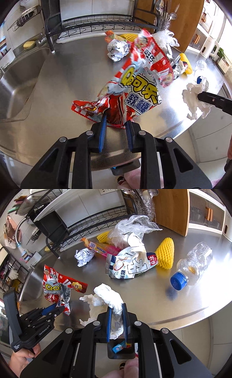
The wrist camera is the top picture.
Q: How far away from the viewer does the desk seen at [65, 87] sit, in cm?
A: Around 16.1 centimeters.
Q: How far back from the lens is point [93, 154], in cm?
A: Around 10.4 centimeters.
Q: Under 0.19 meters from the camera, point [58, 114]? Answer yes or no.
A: Yes.
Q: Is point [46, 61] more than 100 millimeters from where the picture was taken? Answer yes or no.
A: Yes.
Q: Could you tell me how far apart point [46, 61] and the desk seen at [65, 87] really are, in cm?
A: Around 15.3 centimeters.
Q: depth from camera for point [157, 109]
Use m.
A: Around 0.152 meters.
